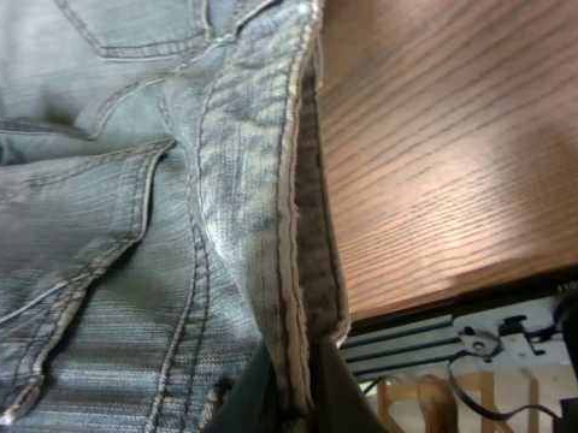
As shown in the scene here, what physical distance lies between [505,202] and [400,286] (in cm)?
11.4

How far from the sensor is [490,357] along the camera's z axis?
31.8 centimetres

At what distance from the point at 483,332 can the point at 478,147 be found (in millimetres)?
154

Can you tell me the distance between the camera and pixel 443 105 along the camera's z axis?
24.5 cm

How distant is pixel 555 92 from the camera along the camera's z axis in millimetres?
222

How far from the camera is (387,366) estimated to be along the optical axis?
38.1cm

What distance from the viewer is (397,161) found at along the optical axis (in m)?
0.276

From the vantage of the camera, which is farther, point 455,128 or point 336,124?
point 336,124

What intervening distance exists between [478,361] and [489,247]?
10.7cm

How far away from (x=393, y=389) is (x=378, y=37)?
1.071ft

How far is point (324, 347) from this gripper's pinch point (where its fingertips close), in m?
0.014

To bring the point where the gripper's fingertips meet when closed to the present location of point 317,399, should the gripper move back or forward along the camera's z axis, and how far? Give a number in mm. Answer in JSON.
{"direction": "back", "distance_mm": 30}

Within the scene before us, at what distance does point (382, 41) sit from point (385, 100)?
0.120ft

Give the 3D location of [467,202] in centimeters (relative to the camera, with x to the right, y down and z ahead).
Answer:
(12.8, -1.0, 27.7)

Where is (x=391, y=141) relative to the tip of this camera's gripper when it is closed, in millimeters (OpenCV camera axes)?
(70, -86, 174)

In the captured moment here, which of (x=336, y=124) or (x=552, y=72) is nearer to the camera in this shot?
(x=552, y=72)

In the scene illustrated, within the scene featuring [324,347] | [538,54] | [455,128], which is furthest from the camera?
[455,128]

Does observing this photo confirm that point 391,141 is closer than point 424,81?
No

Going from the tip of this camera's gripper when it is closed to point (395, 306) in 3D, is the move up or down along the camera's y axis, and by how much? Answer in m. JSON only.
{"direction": "down", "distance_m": 0.047}

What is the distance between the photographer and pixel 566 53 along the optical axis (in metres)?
0.211

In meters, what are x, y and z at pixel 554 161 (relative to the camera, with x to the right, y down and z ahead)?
(0.169, -0.035, 0.244)

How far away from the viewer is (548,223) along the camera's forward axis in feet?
0.879

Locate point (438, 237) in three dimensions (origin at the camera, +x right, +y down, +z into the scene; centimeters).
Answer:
(11.6, 1.6, 30.0)

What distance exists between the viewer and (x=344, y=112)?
266mm

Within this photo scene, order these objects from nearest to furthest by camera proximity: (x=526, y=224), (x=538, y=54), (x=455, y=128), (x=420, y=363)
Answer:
1. (x=538, y=54)
2. (x=455, y=128)
3. (x=526, y=224)
4. (x=420, y=363)

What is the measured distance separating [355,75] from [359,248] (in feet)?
0.468

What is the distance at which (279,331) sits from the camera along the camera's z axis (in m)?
0.087
